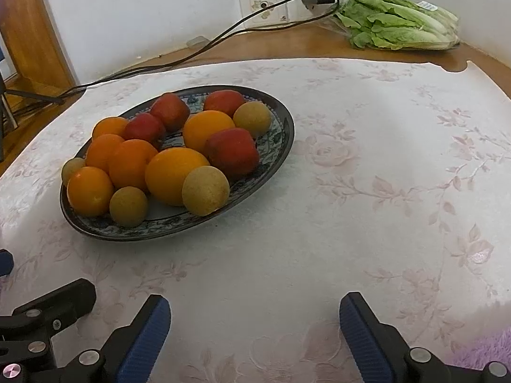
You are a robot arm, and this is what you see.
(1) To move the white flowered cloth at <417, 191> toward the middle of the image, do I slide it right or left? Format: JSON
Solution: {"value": "left"}
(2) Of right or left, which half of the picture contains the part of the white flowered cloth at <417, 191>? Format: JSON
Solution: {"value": "right"}
